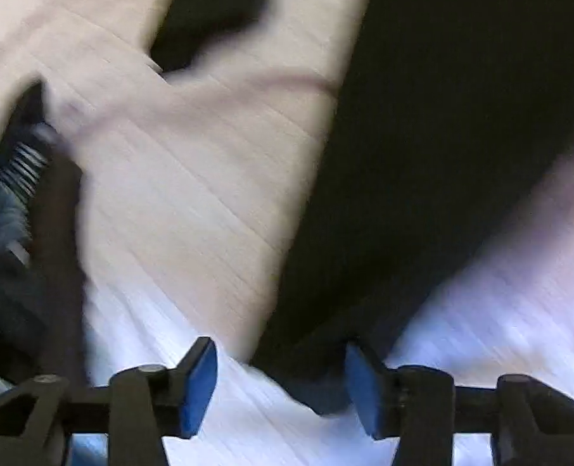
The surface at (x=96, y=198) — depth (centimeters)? 37.0 cm.
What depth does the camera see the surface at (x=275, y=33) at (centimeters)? 30.1 cm.
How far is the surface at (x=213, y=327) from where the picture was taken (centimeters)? 27.8 cm.
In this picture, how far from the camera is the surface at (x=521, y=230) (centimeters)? 19.6 cm.
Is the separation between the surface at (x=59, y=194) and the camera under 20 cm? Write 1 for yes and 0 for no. 0
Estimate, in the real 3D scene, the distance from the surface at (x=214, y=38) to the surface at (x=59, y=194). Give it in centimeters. 18.1 cm.
